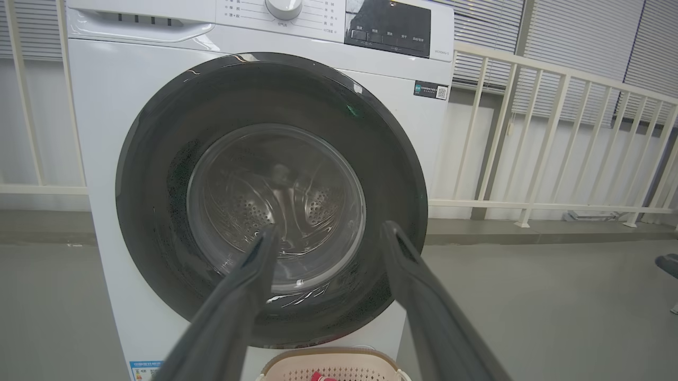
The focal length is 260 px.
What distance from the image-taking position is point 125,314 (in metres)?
0.467

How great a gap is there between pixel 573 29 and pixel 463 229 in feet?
4.502

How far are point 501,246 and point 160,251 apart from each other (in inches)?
68.16

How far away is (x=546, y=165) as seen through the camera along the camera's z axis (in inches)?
66.55

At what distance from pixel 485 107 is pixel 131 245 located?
185.5 cm

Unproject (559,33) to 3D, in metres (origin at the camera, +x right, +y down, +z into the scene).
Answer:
(1.293, -1.026, 1.453)

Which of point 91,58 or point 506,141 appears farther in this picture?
point 506,141

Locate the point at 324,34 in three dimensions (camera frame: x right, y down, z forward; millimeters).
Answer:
(-26, -271, 401)

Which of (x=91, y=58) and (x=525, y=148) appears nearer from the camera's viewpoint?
(x=91, y=58)

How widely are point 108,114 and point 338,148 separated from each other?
35.3 centimetres

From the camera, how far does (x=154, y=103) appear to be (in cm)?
35.1

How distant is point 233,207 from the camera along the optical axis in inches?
19.09

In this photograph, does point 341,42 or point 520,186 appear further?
point 520,186

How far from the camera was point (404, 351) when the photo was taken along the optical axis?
751 mm

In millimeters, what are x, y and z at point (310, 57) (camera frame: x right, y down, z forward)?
(-48, -234, 403)

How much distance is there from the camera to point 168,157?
38.4 centimetres

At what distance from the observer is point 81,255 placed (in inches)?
41.05

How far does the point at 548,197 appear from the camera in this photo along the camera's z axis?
5.805ft

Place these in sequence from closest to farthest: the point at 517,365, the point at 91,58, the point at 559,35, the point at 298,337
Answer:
the point at 91,58 → the point at 298,337 → the point at 517,365 → the point at 559,35

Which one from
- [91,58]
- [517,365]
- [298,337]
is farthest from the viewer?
[517,365]

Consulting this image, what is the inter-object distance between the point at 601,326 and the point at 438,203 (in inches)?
35.62

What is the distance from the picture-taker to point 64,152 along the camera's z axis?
3.615ft

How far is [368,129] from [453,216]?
65.21 inches
